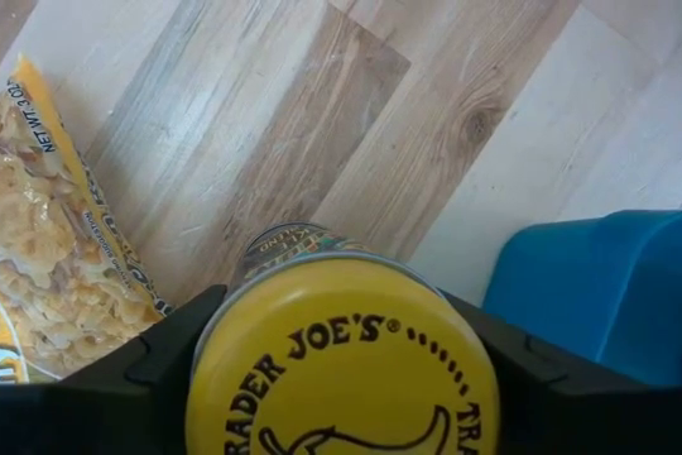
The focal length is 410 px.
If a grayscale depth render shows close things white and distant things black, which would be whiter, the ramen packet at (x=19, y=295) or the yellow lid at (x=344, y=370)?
the yellow lid

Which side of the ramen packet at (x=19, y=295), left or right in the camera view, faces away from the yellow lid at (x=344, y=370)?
left

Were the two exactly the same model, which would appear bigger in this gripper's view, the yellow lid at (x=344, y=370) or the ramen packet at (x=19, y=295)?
the yellow lid

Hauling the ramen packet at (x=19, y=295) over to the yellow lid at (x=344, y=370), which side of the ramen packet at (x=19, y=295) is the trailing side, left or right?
left

